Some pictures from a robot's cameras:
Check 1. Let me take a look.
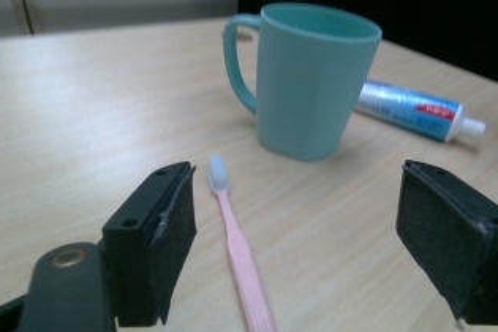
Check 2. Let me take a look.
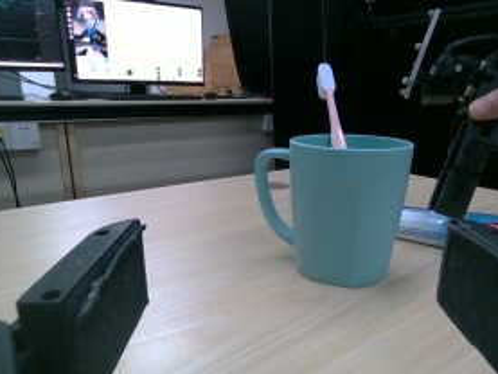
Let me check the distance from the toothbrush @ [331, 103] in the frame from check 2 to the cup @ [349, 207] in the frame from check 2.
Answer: About 11.0cm apart.
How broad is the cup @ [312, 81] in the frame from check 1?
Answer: Just about 11.0cm.
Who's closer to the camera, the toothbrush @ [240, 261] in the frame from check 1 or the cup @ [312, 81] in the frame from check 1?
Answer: That's the toothbrush.
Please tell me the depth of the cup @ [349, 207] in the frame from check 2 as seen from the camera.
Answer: Around 25.7cm.
